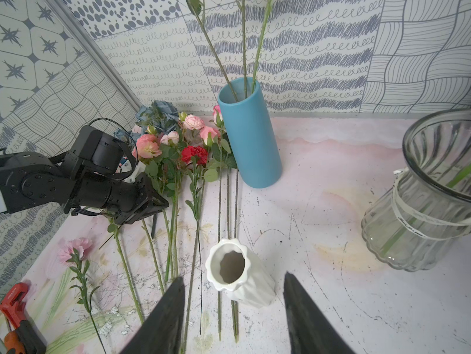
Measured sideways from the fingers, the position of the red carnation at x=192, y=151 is 11 cm to the left.
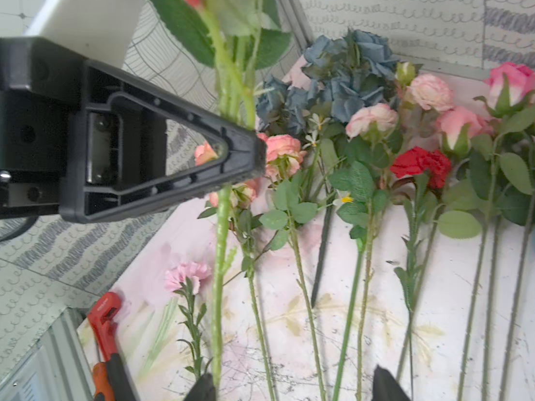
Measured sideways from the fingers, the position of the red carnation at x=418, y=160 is 15 cm to the right.
